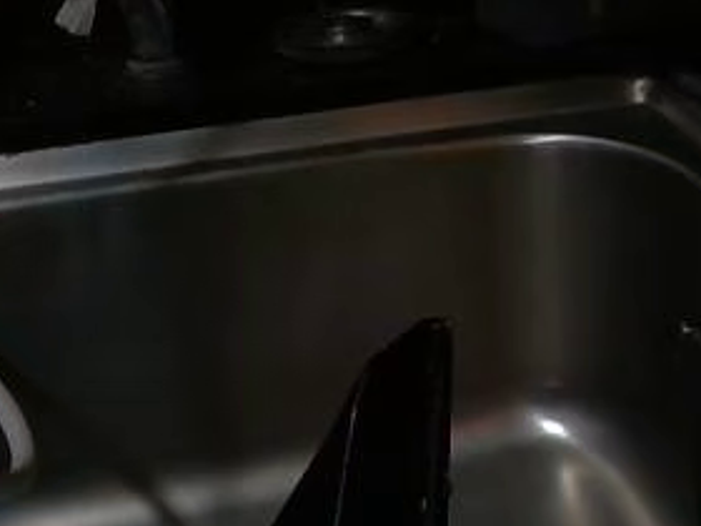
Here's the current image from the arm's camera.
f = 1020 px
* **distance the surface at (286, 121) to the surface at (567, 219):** 146 mm
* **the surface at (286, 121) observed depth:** 506 mm
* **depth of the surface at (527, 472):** 517 mm
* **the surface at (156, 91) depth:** 516 mm
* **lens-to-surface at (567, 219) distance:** 502 mm
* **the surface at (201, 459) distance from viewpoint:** 542 mm
